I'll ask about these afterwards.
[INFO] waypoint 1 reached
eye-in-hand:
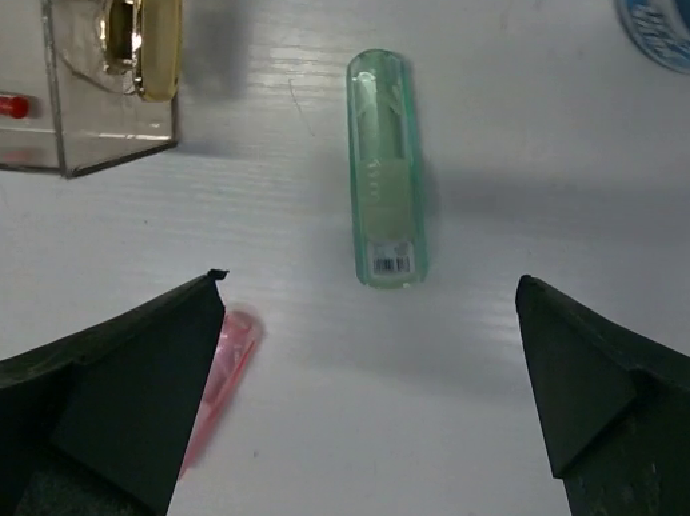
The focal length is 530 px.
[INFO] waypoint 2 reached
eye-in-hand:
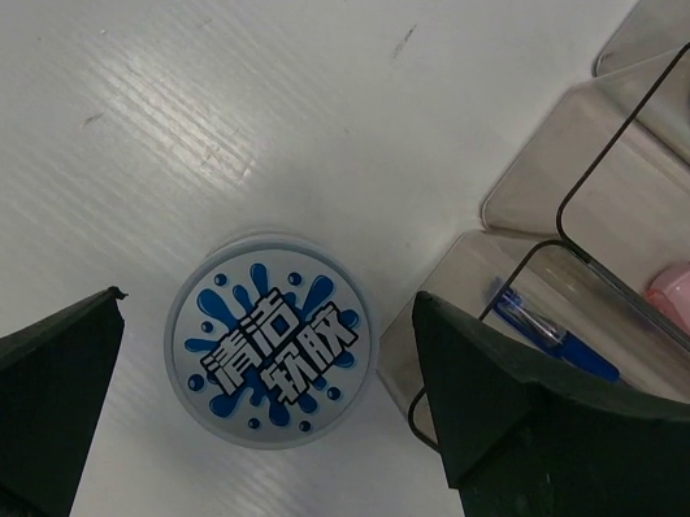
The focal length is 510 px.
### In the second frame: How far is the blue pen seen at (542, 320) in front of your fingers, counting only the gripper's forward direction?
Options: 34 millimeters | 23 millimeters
34 millimeters

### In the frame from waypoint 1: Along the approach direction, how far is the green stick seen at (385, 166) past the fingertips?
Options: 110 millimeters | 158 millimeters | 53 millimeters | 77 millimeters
53 millimeters

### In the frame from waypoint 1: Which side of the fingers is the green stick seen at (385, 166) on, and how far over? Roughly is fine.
right: 4 millimeters

